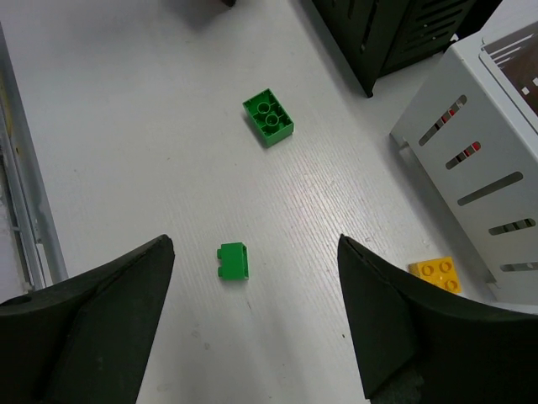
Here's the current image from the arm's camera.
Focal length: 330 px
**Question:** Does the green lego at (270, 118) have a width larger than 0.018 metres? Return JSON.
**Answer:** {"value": true}

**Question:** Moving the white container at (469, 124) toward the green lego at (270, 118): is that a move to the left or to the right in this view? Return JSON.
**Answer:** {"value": "left"}

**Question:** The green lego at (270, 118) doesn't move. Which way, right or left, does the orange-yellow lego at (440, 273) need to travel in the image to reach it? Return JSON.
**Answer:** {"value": "left"}

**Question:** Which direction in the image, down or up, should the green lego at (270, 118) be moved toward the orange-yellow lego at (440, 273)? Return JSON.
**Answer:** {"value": "down"}

